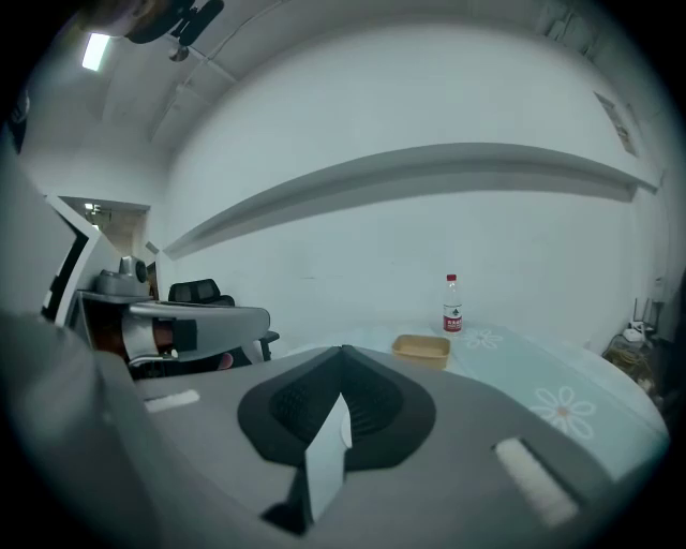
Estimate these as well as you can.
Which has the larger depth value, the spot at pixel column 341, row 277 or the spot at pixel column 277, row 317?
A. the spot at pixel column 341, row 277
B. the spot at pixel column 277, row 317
B. the spot at pixel column 277, row 317
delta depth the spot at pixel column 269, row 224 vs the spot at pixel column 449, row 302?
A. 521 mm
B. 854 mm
A. 521 mm
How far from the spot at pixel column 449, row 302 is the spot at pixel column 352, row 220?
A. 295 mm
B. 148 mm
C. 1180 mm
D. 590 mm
D. 590 mm
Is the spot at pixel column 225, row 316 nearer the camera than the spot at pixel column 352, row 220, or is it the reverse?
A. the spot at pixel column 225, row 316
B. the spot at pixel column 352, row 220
A. the spot at pixel column 225, row 316
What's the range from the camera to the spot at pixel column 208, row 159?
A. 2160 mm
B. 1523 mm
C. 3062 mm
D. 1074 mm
D. 1074 mm
